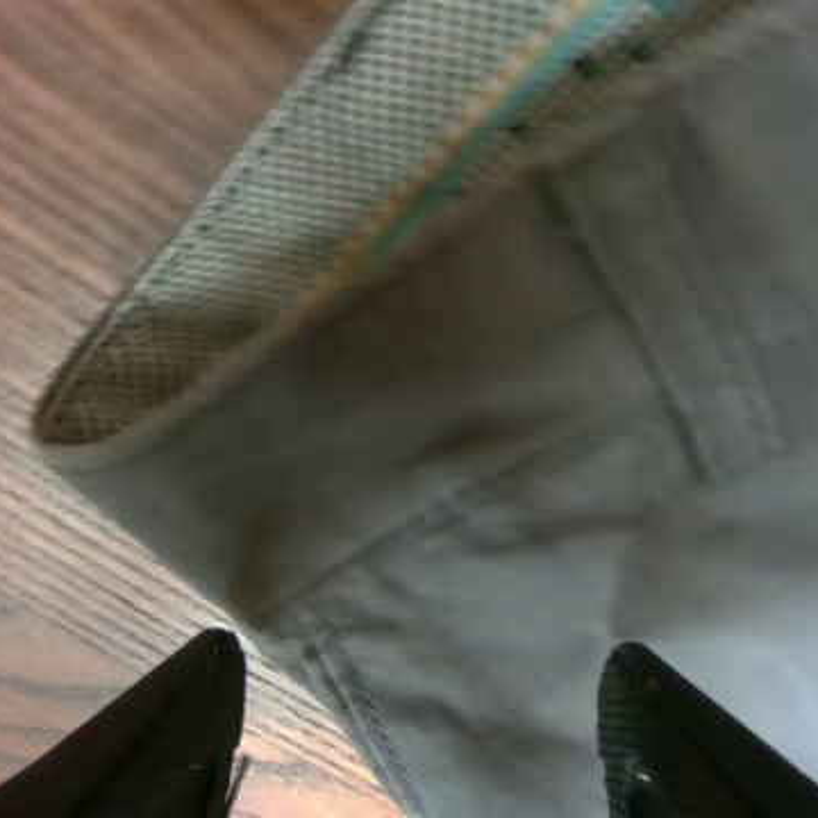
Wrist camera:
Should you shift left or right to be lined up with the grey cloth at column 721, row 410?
right
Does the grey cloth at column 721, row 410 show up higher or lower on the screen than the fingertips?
higher
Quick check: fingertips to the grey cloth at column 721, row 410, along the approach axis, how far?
approx. 20 mm
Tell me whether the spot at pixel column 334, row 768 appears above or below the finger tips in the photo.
below
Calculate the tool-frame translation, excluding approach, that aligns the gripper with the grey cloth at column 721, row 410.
right by 41 mm, up by 28 mm
